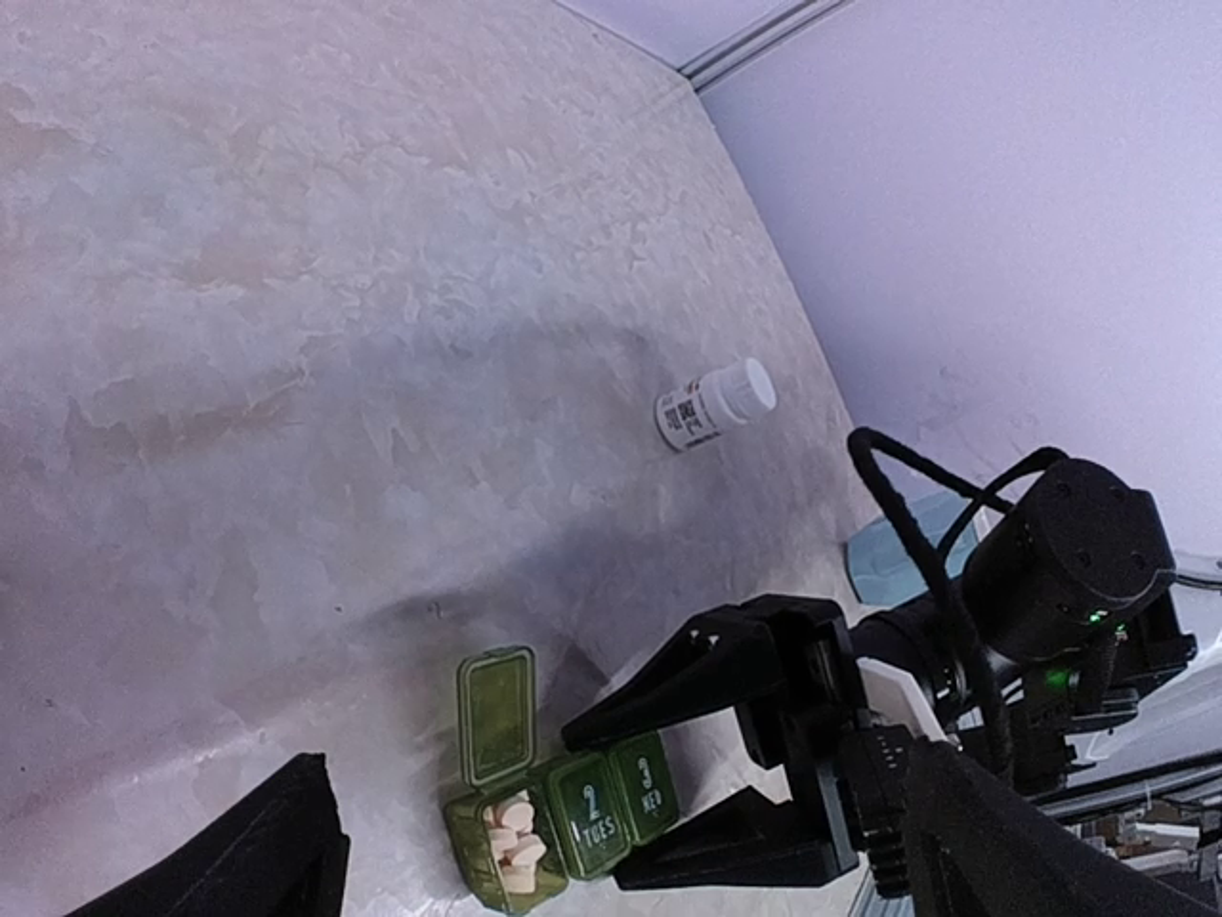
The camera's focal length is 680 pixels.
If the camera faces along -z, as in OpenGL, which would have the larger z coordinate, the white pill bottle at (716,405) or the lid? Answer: the lid
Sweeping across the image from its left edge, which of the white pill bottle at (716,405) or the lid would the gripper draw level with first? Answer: the lid
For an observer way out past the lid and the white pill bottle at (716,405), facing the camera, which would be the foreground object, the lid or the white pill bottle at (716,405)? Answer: the white pill bottle
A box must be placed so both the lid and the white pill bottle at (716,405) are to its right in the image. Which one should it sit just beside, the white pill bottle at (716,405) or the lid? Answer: the lid
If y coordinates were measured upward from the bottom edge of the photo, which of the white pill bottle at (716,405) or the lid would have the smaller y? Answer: the lid
